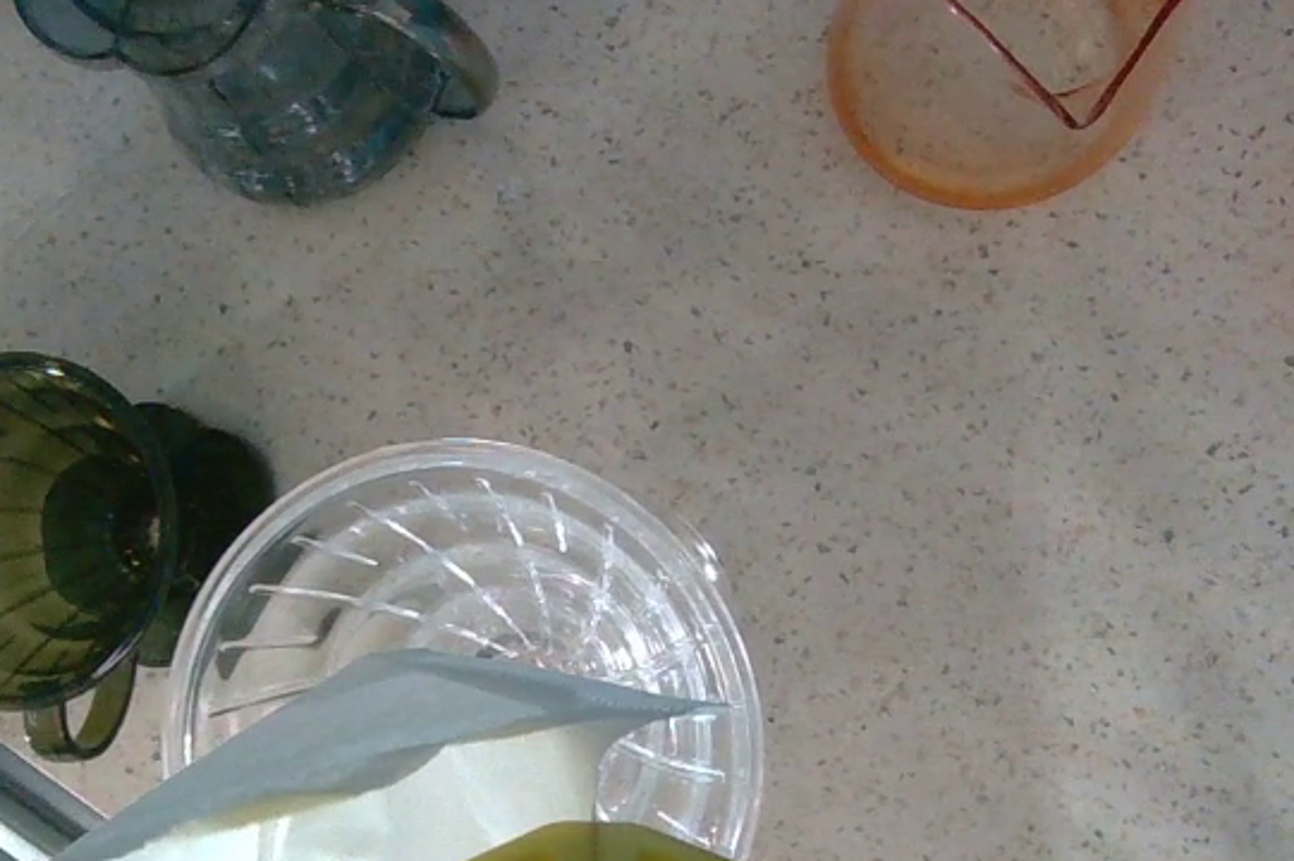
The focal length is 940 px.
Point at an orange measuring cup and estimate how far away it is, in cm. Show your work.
Pixel: (993, 65)
Endpoints: (828, 74), (1161, 74)
Span in the image = 1161 - 828 = 333 px
True span ≈ 10.8 cm
Depth = focal length × true span / span in the image = 940 × 10.8 / 333 = 30.5 cm
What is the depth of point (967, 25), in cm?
31.6
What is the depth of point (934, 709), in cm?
31.3
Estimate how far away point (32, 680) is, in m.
0.28
